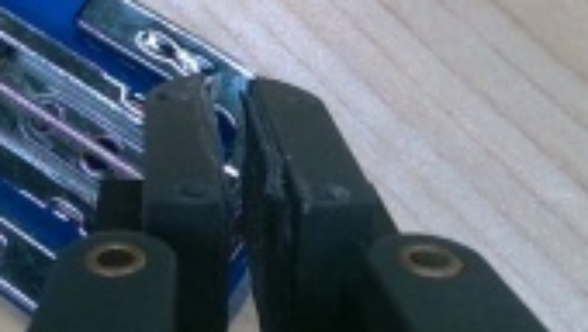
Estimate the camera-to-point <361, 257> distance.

2.8in.

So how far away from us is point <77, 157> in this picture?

4.9in.

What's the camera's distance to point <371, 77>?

5.7in.

